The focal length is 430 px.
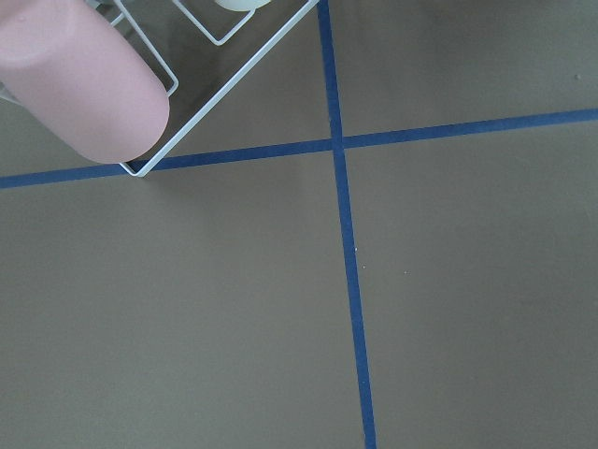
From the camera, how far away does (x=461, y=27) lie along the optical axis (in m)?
0.360

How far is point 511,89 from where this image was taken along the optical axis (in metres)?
0.361

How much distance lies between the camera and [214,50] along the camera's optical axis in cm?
36.3

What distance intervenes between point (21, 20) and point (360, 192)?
0.830 feet

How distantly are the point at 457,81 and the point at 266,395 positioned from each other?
12.17 inches

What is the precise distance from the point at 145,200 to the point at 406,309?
0.240m

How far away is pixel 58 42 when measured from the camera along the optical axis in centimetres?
22.0

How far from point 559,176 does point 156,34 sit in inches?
14.06

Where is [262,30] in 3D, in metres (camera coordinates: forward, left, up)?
(0.362, 0.031, 0.164)

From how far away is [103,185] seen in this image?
368 millimetres

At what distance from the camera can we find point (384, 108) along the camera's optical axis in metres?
0.363

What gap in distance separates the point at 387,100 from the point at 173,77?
17.9 cm

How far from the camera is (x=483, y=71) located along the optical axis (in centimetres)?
36.1

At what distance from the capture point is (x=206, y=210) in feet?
1.207

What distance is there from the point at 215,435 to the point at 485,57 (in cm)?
39.3

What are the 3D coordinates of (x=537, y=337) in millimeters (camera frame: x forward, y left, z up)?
(369, -203, -94)

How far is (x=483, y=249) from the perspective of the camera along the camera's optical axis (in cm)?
36.6

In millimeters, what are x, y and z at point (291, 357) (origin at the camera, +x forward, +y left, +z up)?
(371, 6, -112)
